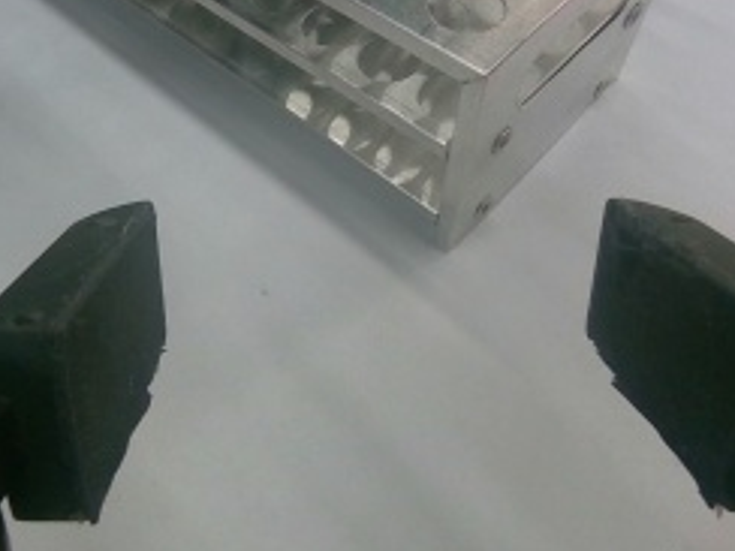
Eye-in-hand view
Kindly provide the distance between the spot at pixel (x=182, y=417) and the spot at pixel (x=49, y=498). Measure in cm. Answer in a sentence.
A string stretched from the spot at pixel (x=182, y=417) to the spot at pixel (x=49, y=498) would measure 11.2 cm.

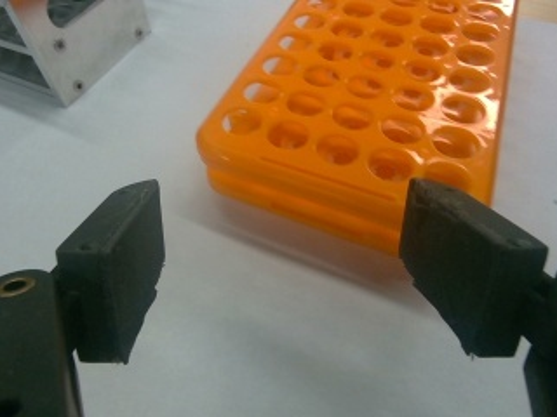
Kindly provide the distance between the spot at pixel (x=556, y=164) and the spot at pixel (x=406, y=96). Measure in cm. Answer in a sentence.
A string stretched from the spot at pixel (x=556, y=164) to the spot at pixel (x=406, y=96) would measure 10.9 cm.

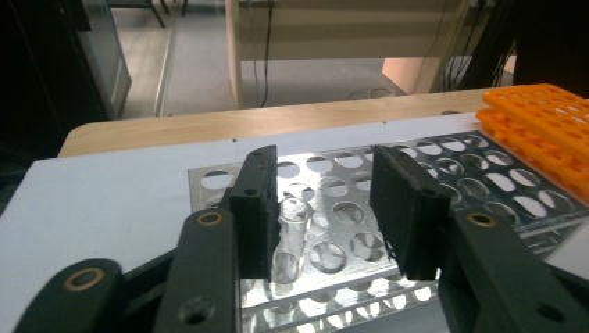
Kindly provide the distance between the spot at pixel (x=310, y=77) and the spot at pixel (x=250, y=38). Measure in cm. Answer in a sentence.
A string stretched from the spot at pixel (x=310, y=77) to the spot at pixel (x=250, y=38) would measure 82.1 cm.

